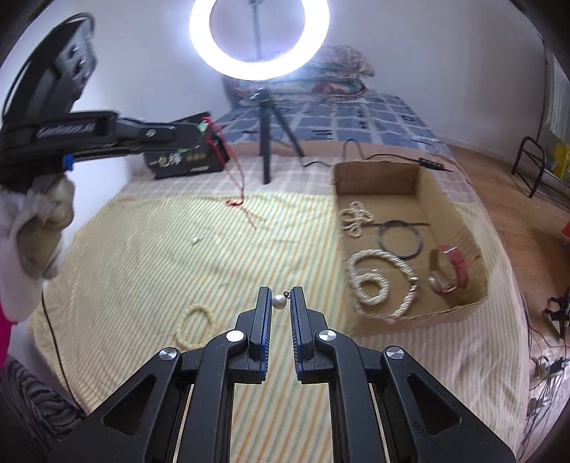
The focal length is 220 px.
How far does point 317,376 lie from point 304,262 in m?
0.223

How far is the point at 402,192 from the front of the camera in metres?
0.349

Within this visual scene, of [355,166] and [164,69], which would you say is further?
[164,69]

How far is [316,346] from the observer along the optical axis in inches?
2.96

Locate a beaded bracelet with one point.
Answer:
(195, 327)

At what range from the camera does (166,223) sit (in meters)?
0.390

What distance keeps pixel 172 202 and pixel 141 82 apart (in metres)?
0.528

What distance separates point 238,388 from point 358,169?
13.99 inches

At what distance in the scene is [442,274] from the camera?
0.716ft

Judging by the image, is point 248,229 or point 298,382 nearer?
point 298,382

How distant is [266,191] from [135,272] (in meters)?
0.284

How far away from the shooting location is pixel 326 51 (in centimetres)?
75.3

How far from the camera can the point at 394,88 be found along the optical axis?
3.685ft

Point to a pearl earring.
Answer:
(278, 301)

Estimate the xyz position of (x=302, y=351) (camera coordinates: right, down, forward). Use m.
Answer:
(0.008, 0.042, 0.073)

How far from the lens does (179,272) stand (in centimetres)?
30.6

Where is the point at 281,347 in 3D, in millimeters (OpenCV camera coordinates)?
(1, 119, 215)

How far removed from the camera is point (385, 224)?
0.999 ft

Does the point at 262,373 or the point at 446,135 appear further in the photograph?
the point at 446,135
